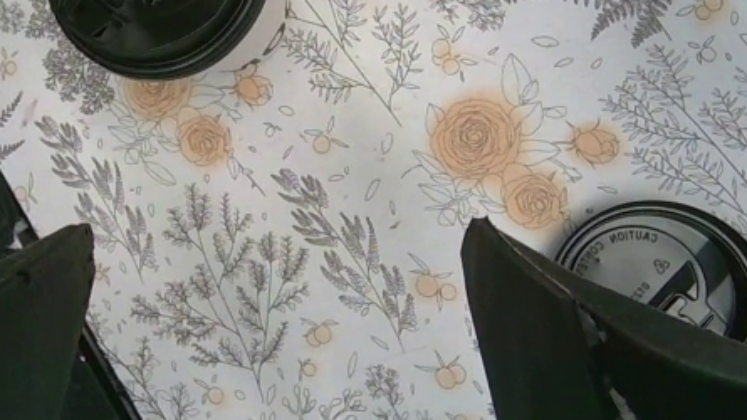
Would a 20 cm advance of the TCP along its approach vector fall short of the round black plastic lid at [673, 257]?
no
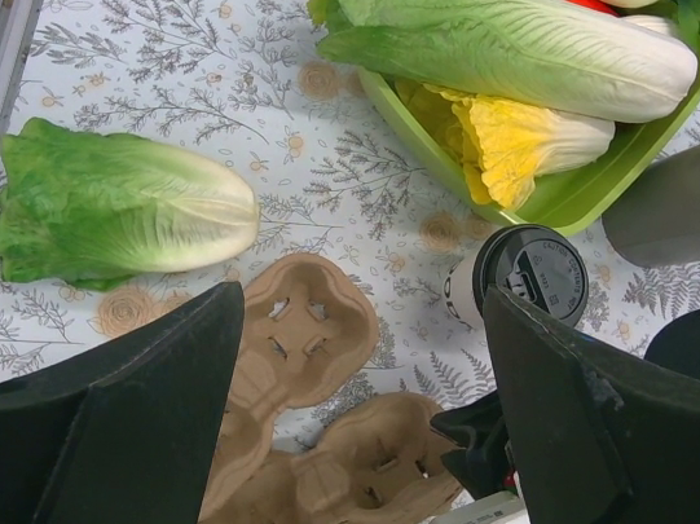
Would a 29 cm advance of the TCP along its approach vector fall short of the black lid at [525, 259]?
no
